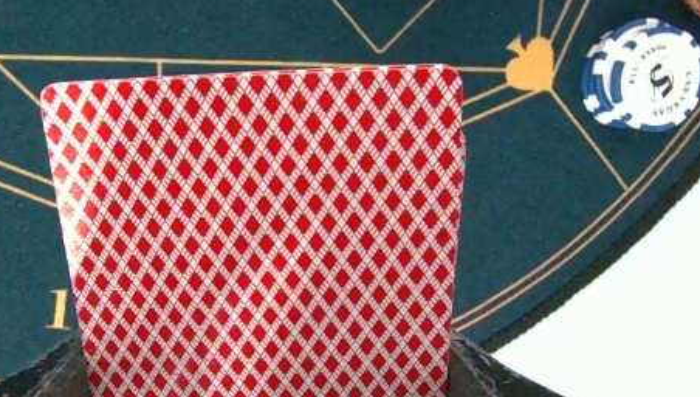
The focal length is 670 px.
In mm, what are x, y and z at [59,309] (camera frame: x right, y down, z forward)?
(-110, 42, 240)

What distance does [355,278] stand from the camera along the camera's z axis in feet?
0.352

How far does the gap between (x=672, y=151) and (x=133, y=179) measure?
0.867 ft

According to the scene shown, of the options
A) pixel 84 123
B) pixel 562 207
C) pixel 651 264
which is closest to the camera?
pixel 84 123

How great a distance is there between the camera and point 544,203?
0.289 meters

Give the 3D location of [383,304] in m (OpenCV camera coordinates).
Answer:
(0.005, 0.017, 0.109)

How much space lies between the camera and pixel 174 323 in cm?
10.6

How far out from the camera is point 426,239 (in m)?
0.107

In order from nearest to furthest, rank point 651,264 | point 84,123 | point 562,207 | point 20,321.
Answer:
point 84,123 → point 20,321 → point 562,207 → point 651,264

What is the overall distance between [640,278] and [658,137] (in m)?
0.063

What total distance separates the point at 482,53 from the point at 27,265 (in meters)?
0.192

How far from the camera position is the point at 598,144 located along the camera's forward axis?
29.2 centimetres

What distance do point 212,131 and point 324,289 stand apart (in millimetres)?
31

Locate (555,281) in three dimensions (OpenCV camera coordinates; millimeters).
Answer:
(87, 36, 297)

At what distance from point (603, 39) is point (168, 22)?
0.555 feet

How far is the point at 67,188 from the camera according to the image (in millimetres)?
100

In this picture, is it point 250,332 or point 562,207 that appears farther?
point 562,207

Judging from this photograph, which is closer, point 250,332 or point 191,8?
point 250,332

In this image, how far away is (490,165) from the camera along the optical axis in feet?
0.916

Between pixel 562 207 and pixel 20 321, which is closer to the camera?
pixel 20 321

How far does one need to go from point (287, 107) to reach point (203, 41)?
0.503 ft

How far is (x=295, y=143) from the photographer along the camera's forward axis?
10.1 centimetres

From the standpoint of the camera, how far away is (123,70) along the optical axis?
0.234 metres
